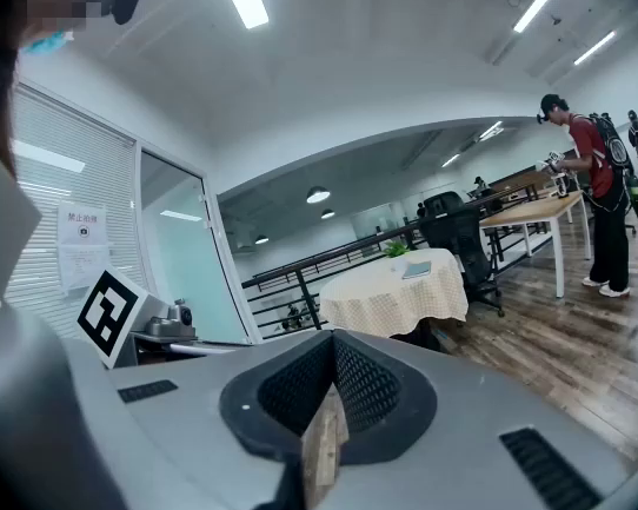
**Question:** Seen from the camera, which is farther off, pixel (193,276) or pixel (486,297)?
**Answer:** pixel (193,276)

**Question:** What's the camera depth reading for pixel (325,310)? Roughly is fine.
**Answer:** around 1.1 metres

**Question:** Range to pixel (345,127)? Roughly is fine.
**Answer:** around 1.8 metres

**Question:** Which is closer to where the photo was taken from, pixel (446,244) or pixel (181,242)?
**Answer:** pixel (446,244)

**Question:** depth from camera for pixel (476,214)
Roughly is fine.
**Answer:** around 1.0 metres

